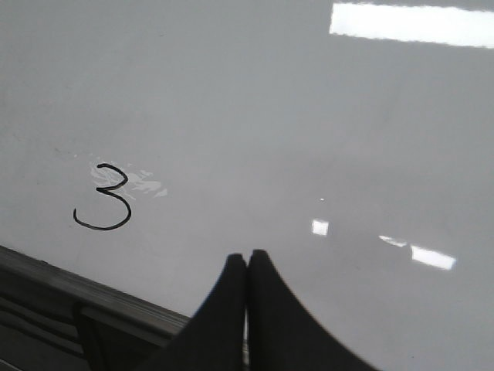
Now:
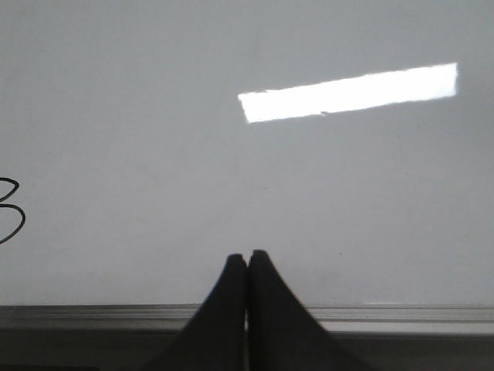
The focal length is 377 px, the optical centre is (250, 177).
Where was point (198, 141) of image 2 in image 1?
[305, 195]
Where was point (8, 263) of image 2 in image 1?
[112, 251]
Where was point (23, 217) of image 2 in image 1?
[129, 212]
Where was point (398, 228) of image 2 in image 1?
[481, 357]
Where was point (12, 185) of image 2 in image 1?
[122, 178]
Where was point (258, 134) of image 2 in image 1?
[369, 210]
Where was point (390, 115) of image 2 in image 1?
out of view
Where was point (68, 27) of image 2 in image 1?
[192, 15]
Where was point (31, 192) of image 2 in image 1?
[138, 190]
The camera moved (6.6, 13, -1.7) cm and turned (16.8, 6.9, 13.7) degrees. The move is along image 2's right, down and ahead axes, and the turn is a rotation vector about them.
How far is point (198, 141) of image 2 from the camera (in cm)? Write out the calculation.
In image 1: (305, 195)
Lens distortion: small
Without the rotation = (305, 195) rotated by (-16.8, -6.9, -13.7) degrees = (277, 300)
Disparity in y = 300 - 141 = 159 px
Pixels from centre = 300 - 177 = 123 px
Depth = (focal length * move down - pixels from centre * move ahead) / disparity = (377 * 13 - 123 * (-1.7)) / 159 = (4901 - (-209.1)) / 159 = 5110.1 / 159 = 32.1 cm
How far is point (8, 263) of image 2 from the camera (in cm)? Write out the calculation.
In image 1: (112, 251)
Lens distortion: small
Without the rotation = (112, 251) rotated by (-16.8, -6.9, -13.7) degrees = (77, 428)
Disparity in y = 428 - 263 = 165 px
Pixels from centre = 428 - 177 = 251 px
Depth = (focal length * move down - pixels from centre * move ahead) / disparity = (377 * 13 - 251 * (-1.7)) / 165 = (4901 - (-426.7)) / 165 = 5327.7 / 165 = 32.3 cm
